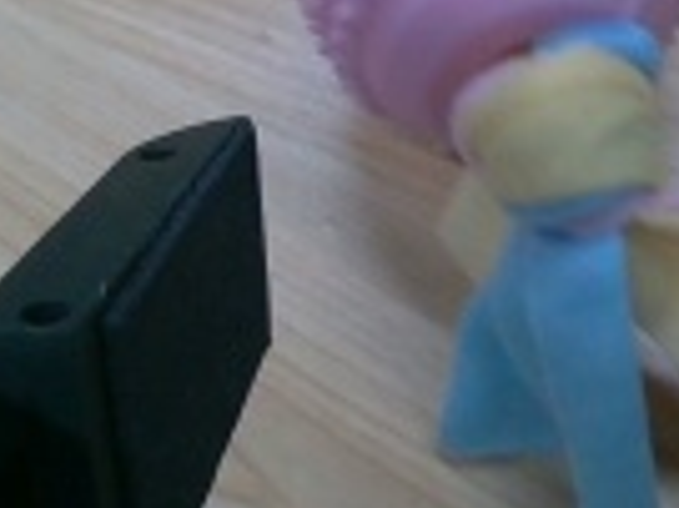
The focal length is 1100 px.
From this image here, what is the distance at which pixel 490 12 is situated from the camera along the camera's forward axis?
0.423ft

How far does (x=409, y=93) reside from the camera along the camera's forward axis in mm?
140

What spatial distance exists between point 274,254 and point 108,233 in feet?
0.294

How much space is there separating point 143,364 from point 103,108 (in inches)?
4.64

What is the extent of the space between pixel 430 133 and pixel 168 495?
2.97 inches

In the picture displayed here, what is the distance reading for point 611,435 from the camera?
5.09 inches

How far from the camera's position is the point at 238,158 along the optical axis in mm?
98

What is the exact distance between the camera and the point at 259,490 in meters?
0.159

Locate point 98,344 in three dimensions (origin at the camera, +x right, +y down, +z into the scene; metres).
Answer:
(-0.015, 0.005, 0.073)

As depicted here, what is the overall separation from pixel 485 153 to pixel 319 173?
0.176 feet

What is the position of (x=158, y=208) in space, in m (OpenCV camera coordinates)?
(-0.013, -0.004, 0.086)

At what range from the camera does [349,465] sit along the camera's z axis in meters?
0.158

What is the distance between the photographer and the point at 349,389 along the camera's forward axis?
16.2 cm

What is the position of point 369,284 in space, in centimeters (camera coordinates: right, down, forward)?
(0.5, 0.4, 16.8)

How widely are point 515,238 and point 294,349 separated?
4.8 cm

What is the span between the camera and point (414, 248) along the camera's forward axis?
6.63 inches

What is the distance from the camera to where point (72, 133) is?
0.187m
